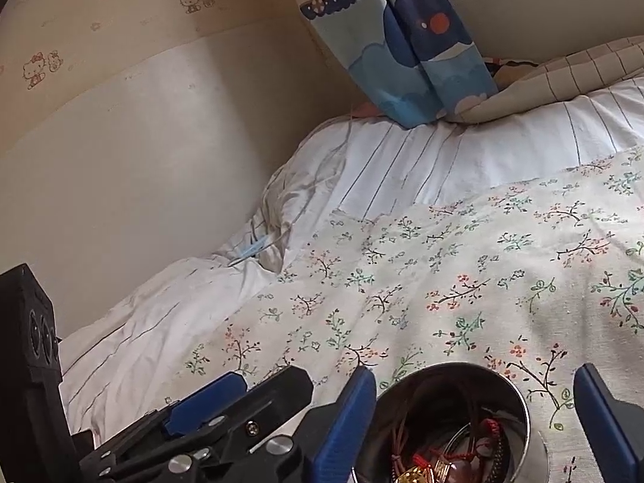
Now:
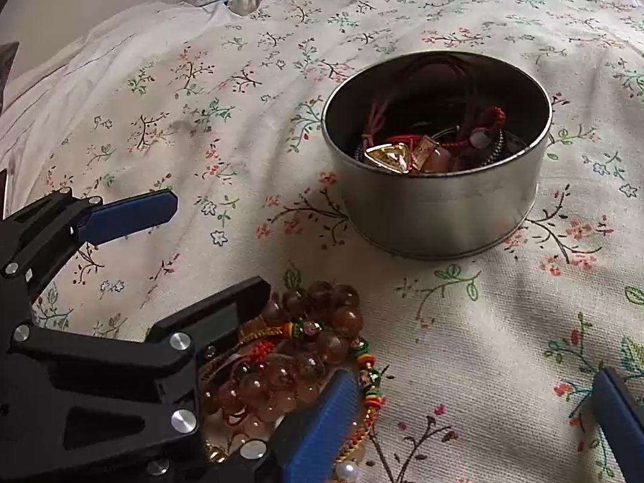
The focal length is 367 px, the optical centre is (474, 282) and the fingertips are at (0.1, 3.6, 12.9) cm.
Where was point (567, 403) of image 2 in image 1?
out of view
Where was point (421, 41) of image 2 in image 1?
[426, 311]
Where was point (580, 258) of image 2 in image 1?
out of view
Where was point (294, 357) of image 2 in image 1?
out of view
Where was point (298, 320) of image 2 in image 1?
out of view
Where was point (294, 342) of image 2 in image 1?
out of view
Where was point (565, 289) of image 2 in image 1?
out of view
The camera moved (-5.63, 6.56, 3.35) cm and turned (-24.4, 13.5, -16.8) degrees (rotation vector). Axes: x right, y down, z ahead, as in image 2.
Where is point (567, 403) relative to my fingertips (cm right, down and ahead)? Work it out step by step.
Match in image 1: out of view, so can't triangulate
Estimated depth ≈ 11.8 cm
Right of the camera ≈ 3.2 cm
Down from the camera ≈ 4.1 cm
Offset = (right, down, depth) - fingertips = (3.2, 4.1, 11.8) - (0.1, 3.6, 12.9) = (3.1, 0.5, -1.1) cm
Between the fingers? maybe
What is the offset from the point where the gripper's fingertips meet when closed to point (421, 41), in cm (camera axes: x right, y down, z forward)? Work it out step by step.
Match in image 1: (426, 311)
Lens distortion: too large to triangulate
Estimated depth ≈ 24.7 cm
Right of the camera ≈ -4.3 cm
Down from the camera ≈ -19.4 cm
Offset = (right, down, depth) - fingertips = (-4.3, -19.4, 24.7) - (0.1, 3.6, 12.9) = (-4.4, -23.0, 11.8) cm
Between the fingers? no
